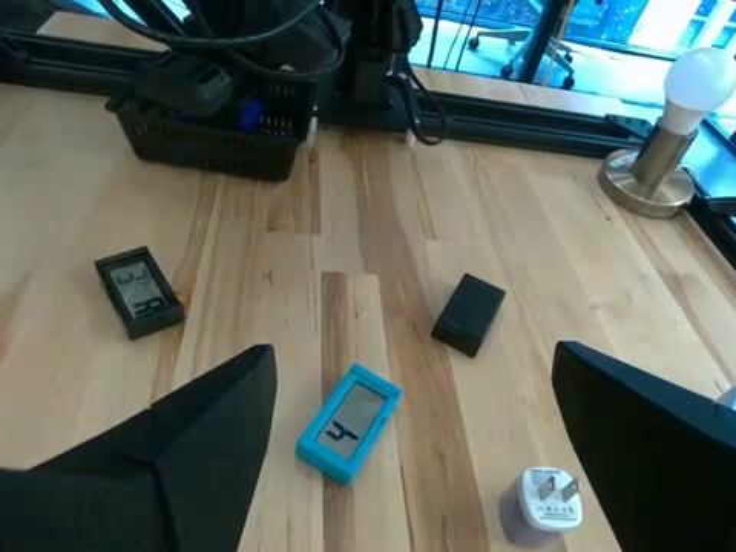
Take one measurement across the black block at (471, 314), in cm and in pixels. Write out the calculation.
Real size ≈ 3.2 cm
Endpoints: (448, 303), (489, 324)
Size in the image = √((489 - 448)² + (324 - 303)²) = 46 px
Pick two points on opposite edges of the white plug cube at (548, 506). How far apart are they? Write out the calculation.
Real size ≈ 4.3 cm
Endpoints: (500, 506), (581, 506)
Size in the image = 581 - 500 = 81 px
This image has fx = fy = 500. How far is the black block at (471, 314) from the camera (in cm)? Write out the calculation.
Depth = focal length × real size / size in the image = 500 × 3.2 / 46 = 34.8 cm
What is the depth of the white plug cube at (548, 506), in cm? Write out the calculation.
Depth = focal length × real size / size in the image = 500 × 4.3 / 81 = 26.5 cm
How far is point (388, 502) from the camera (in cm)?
26.9
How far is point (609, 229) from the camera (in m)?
0.498
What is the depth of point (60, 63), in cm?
48.5
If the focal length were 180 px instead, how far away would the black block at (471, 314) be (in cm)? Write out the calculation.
Depth = focal length × real size / size in the image = 180 × 3.2 / 46 = 12.5 cm
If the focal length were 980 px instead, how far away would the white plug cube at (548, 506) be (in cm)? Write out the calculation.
Depth = focal length × real size / size in the image = 980 × 4.3 / 81 = 52.0 cm
